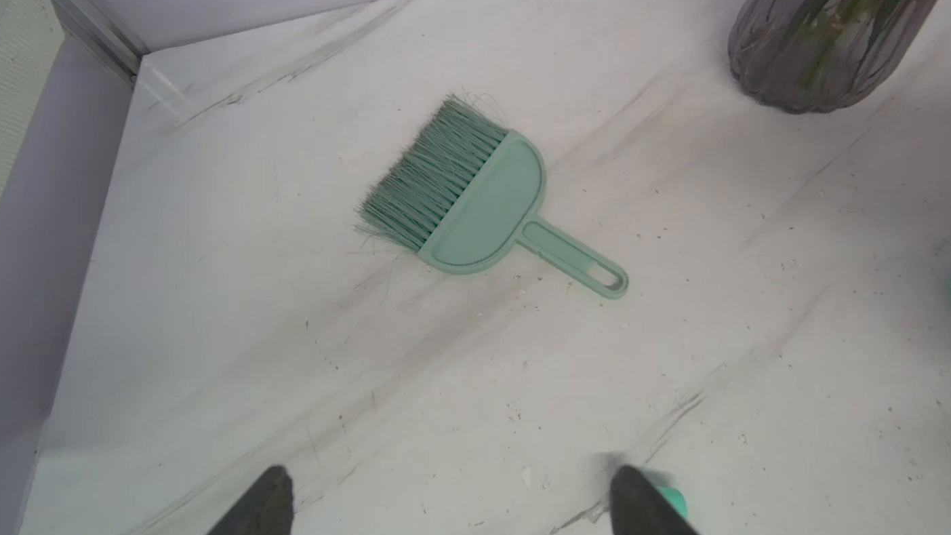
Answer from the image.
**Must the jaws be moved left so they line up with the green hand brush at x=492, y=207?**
nope

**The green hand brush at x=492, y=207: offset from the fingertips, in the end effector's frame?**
right: 0.026 metres, then down: 0.048 metres, then forward: 0.250 metres

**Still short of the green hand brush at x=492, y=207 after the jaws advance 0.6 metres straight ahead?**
nope

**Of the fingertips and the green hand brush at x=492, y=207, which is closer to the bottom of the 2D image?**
the fingertips

